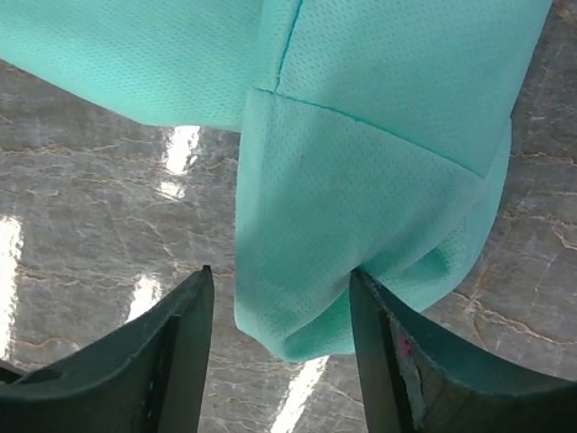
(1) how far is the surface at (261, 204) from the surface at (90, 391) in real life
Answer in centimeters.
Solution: Somewhere around 8.1cm.
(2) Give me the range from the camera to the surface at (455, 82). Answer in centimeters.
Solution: About 12.4cm from the camera.
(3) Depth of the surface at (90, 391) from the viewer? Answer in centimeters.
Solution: The camera is 6.1cm from the surface at (90, 391).
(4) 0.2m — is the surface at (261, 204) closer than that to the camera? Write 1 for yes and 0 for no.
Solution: 1
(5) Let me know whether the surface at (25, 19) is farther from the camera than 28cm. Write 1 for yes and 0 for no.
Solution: 0
